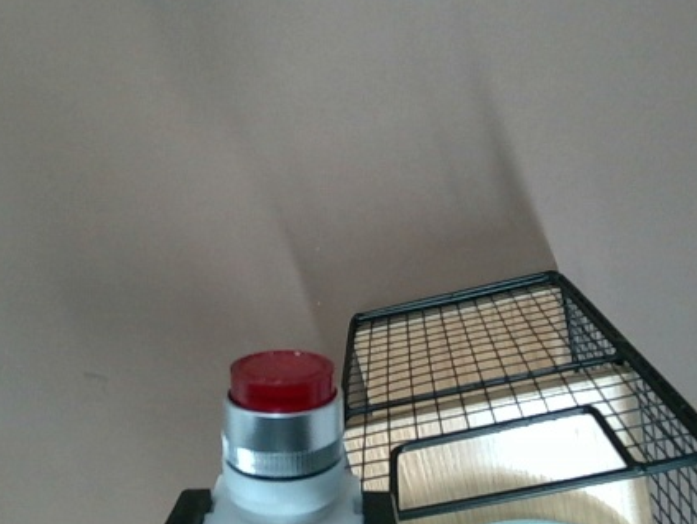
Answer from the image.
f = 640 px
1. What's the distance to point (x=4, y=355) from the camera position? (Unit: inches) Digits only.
20.3
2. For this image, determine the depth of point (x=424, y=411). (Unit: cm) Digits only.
33.0
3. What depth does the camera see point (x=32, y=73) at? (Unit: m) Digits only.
0.461
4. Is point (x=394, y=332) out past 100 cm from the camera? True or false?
False.
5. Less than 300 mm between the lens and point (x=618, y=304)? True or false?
False.
